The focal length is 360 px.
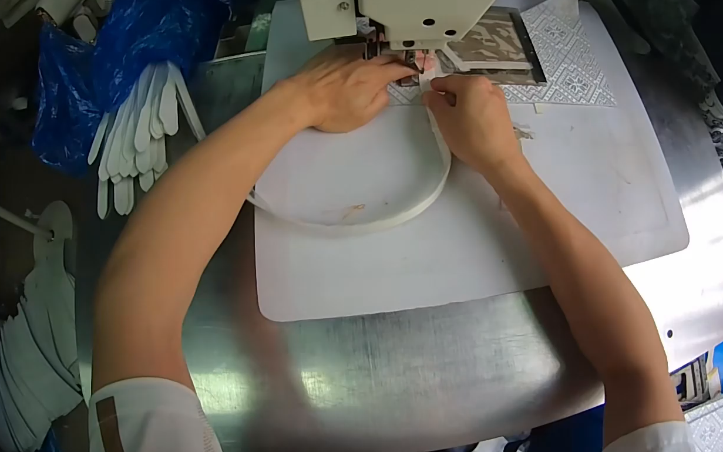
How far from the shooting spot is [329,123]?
360mm

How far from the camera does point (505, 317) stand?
1.062 ft

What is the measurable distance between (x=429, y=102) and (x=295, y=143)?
0.485 feet

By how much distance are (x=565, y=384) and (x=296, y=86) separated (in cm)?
40.3

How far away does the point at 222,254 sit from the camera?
0.375 metres

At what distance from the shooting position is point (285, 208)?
356mm

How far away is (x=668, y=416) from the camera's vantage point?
18.4 centimetres

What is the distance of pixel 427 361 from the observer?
0.318 m

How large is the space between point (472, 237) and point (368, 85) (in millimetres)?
187

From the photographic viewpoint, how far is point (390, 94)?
1.272 feet

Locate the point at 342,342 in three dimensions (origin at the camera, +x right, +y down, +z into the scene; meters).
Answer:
(-0.020, 0.110, 0.328)

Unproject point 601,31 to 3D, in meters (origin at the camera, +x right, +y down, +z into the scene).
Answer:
(0.363, -0.301, 0.408)

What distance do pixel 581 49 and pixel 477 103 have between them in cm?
27.0

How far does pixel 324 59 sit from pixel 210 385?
1.167 feet

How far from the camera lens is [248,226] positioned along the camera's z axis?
0.357 meters

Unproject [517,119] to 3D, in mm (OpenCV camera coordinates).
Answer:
(177, -122, 375)

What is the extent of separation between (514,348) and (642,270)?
0.700 feet

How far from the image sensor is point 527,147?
367 mm
